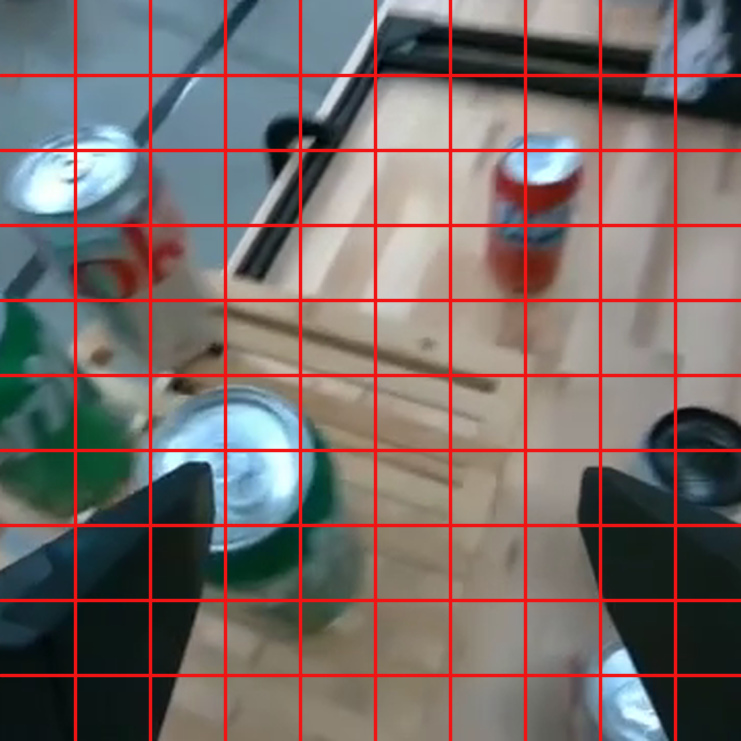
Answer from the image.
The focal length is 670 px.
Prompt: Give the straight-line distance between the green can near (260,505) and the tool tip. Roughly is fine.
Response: 9 cm

